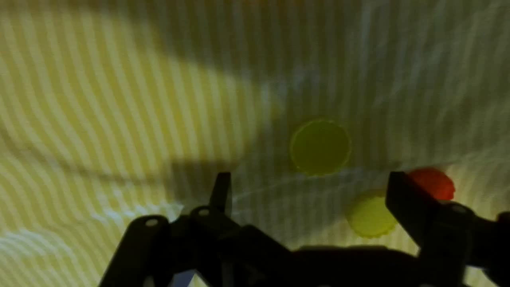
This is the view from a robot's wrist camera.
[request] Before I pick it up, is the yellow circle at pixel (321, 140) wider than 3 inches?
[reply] nope
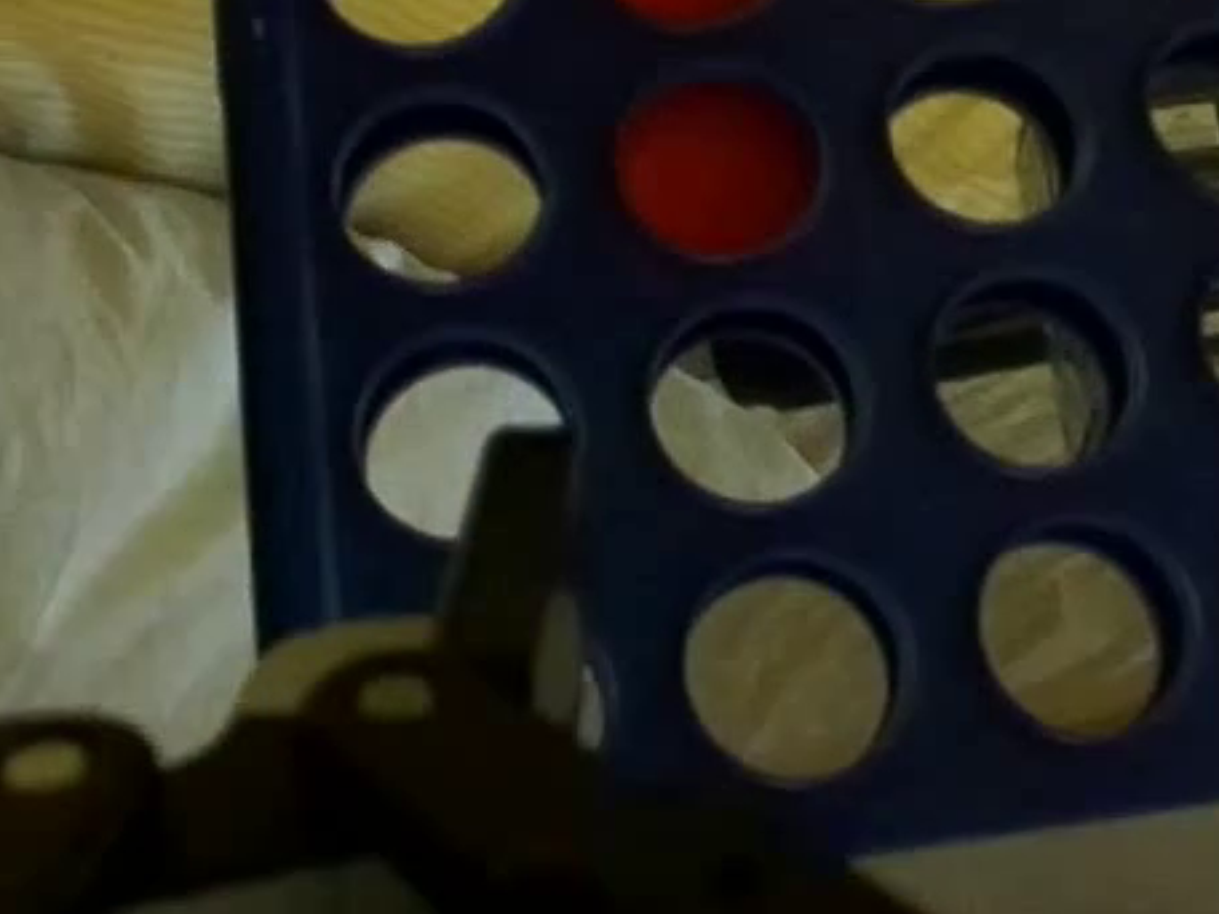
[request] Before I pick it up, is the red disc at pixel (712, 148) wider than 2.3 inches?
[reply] nope
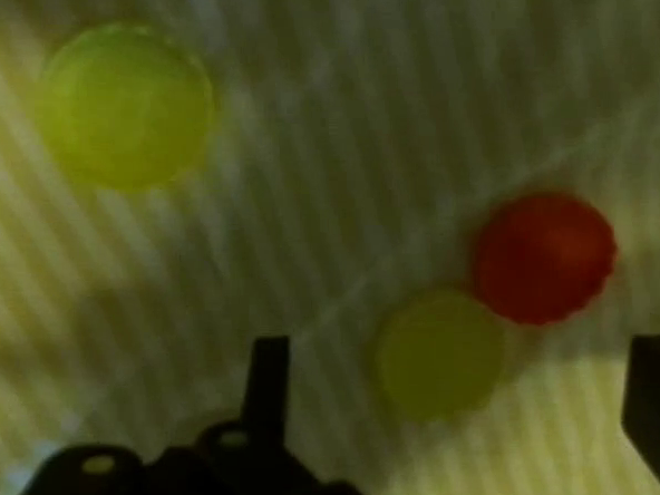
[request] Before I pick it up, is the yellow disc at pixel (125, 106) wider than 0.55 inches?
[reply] yep
